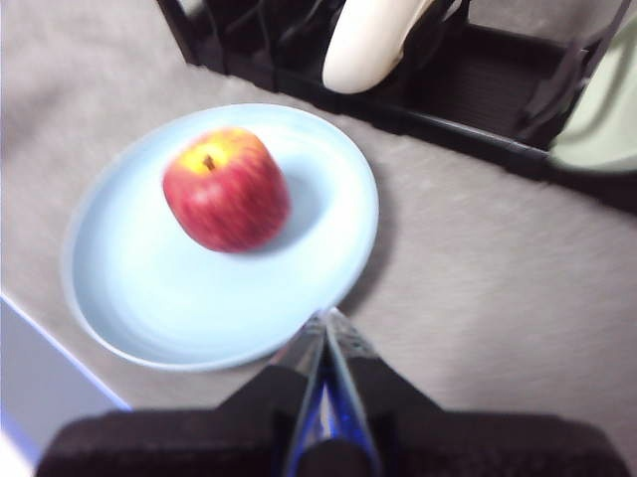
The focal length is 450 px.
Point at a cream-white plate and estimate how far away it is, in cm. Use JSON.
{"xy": [373, 45], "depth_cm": 24.1}
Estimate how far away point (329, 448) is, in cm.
6.6
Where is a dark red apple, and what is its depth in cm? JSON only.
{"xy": [226, 188], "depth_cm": 24.0}
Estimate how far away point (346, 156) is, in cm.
30.3
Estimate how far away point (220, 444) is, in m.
0.053
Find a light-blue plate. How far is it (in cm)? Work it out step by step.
Pixel: (129, 298)
Edge pixels: (89, 333), (349, 138)
Apparent span = sqrt((349 - 89)**2 + (333 - 138)**2) = 325 px
True span ~ 19.8 cm
Distance = focal length * true span / apparent span = 450 * 19.8 / 325 = 27.4 cm
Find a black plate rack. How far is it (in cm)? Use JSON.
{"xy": [468, 95], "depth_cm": 33.6}
